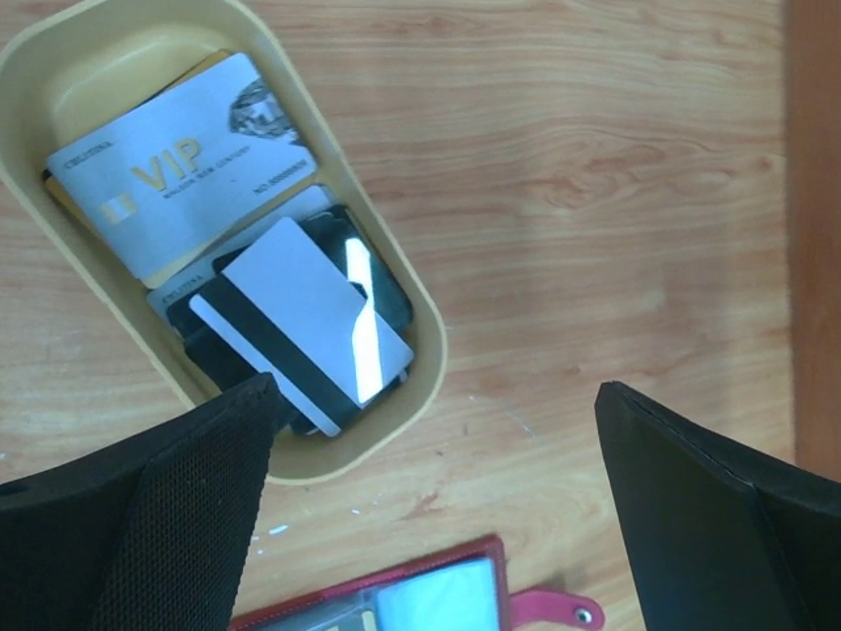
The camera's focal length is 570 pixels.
From the hand's current position, the dark red card holder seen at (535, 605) is to the right.
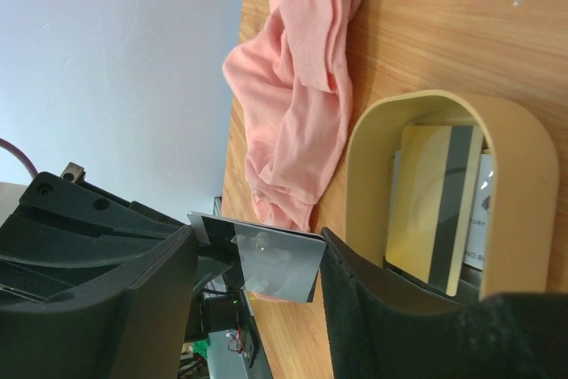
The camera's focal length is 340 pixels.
From the hand's current position, the grey credit card is to the right.
